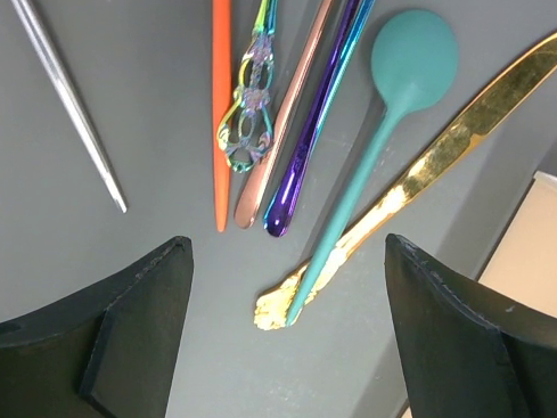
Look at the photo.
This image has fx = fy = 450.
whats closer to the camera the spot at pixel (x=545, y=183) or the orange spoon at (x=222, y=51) the orange spoon at (x=222, y=51)
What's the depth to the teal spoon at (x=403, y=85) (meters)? 0.196 m
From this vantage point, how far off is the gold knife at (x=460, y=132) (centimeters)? 22.0 cm
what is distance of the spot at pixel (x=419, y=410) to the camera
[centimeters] 11.1 cm
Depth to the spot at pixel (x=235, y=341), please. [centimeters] 26.8 cm
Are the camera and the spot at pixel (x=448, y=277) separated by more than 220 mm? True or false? false
